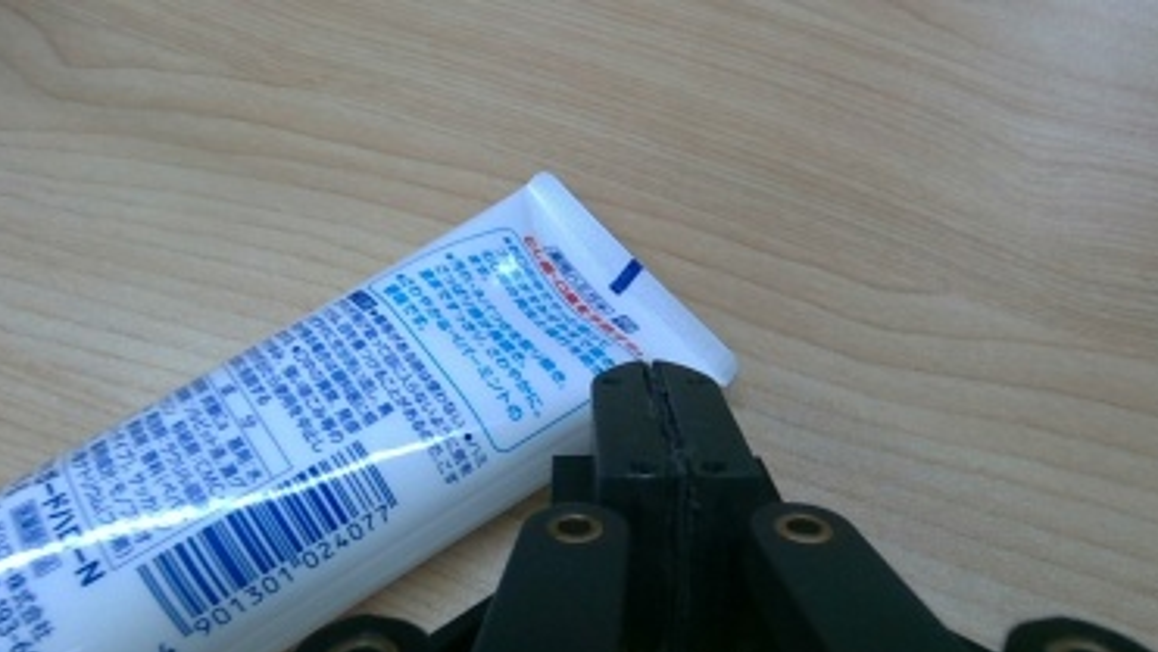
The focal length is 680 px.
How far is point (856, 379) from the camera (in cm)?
13.6
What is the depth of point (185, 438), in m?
0.097
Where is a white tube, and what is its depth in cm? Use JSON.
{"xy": [148, 566], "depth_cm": 8.8}
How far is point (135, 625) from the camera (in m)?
0.086
